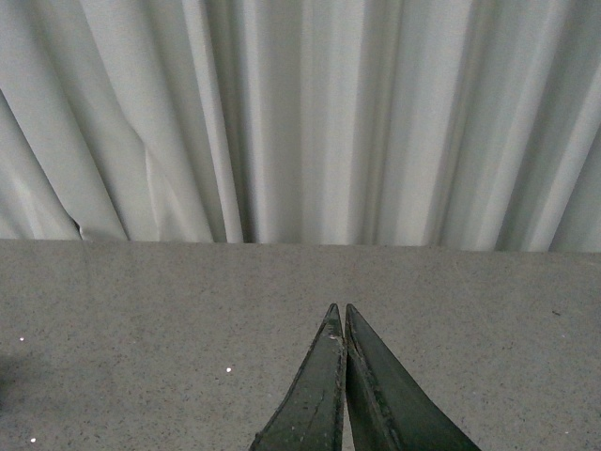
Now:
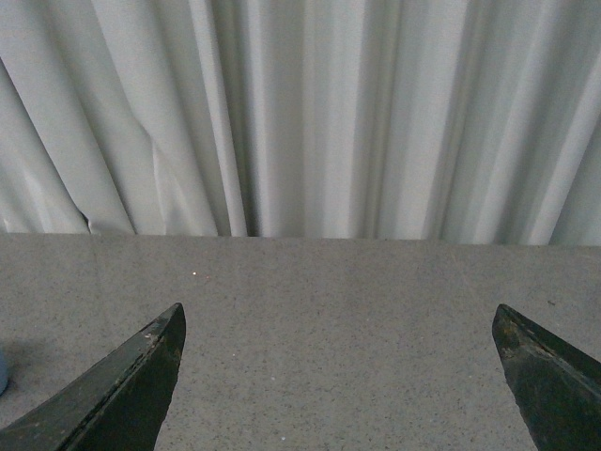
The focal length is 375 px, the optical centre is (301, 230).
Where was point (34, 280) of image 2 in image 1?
[22, 289]
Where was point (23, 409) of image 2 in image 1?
[6, 430]
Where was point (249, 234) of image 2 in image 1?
[245, 240]
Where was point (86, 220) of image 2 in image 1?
[77, 226]
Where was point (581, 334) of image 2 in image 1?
[588, 347]
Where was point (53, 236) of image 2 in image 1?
[44, 242]
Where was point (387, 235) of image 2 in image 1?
[387, 241]
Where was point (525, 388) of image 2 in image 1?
on the gripper
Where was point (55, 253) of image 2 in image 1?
[45, 260]
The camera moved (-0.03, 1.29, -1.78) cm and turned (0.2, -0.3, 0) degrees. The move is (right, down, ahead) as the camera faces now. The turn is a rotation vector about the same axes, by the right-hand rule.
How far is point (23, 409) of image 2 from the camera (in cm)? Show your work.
Same point in image 1: (6, 430)
Lens distortion: small
Corrected for the turn = (6, 430) rotated by (-0.2, 0.3, 0) degrees = (9, 431)
Parallax in y = 431 − 409 = 22 px
Pixels from centre = 431 − 230 = 201 px
Depth = (focal length × move down − pixels from centre × move ahead) ÷ parallax = (375 × 1.29 − 201 × (-1.78)) ÷ 22 = (483.75 − (-357.78)) ÷ 22 = 841.53 ÷ 22 = 38.3 cm
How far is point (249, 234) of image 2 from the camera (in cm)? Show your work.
Same point in image 1: (245, 240)
Lens distortion: small
Corrected for the turn = (245, 240) rotated by (-0.2, 0.3, 0) degrees = (247, 241)
Parallax in y = 241 − 234 = 7 px, too small to triangulate
Estimated depth ≈ 72.3 cm
